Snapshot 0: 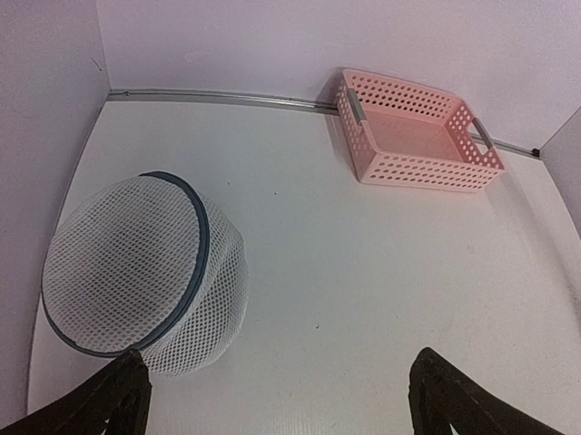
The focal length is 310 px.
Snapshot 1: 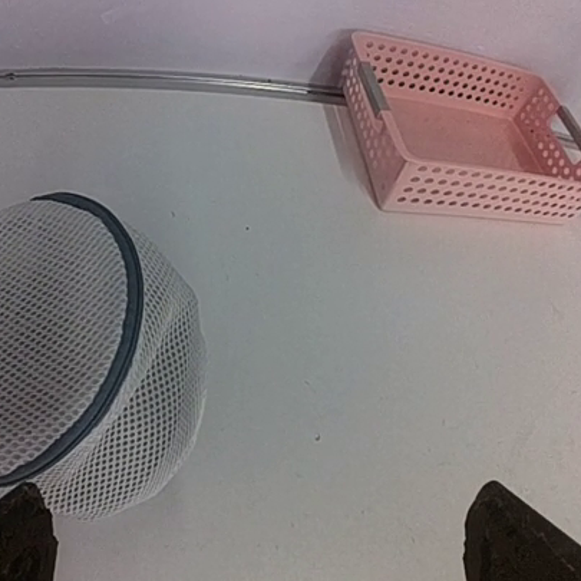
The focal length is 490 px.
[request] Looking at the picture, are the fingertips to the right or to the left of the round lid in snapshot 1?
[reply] right
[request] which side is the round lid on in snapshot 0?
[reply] left
